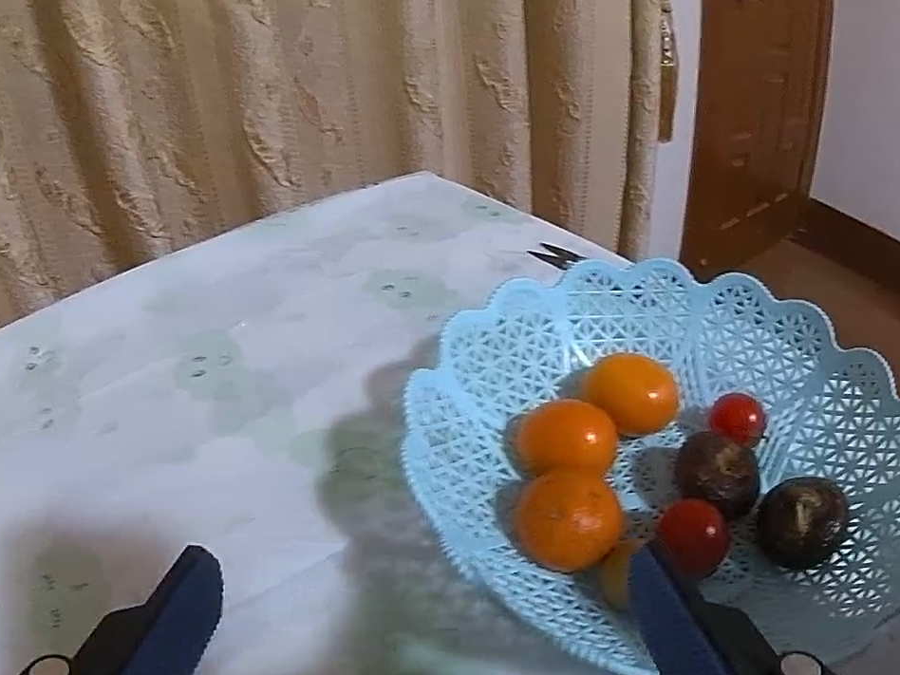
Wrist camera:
A gripper sweeps horizontally across the image from the right edge to the left edge. Which does it pass first, the brownish fruit at pixel [717, 469] or the orange fruit at pixel [570, 520]? The brownish fruit
Of the two sideways gaps around the brownish fruit at pixel [717, 469], is the gap to the left border the larger one? Yes
If this photo were printed on thin paper, held up to a light and viewed from the back, on which side would the light blue lattice basket at pixel [838, 421] be: right or left? Left
